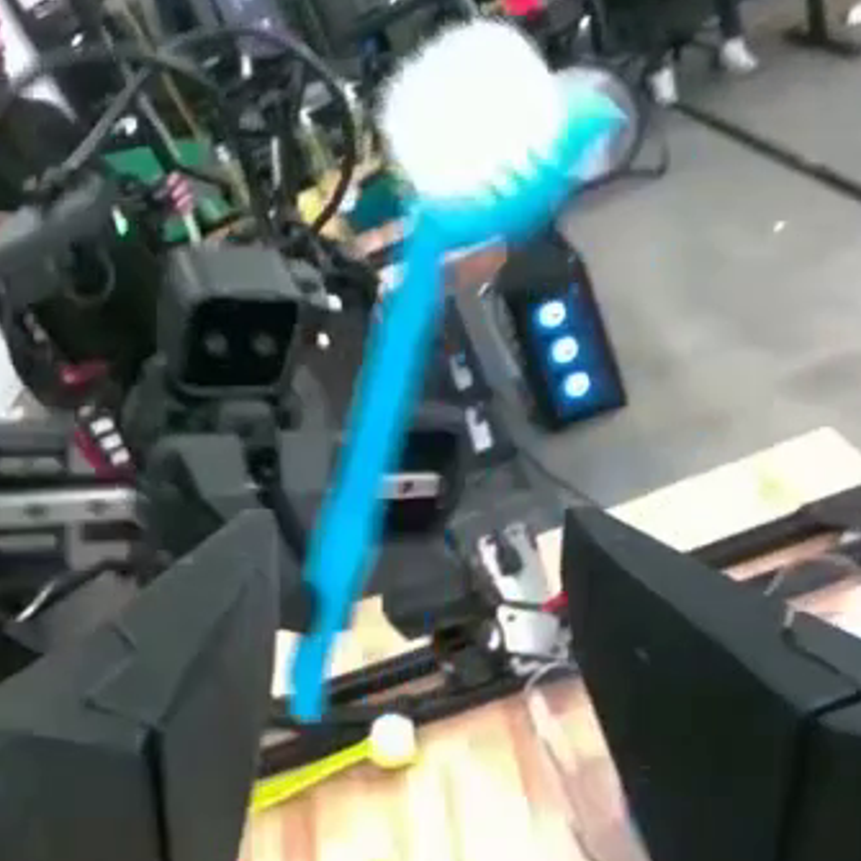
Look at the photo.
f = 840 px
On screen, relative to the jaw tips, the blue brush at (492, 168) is higher.
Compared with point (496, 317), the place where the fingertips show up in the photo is lower.
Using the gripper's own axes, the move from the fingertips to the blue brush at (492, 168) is 1 inch to the right, 2 inches up and 3 inches forward.
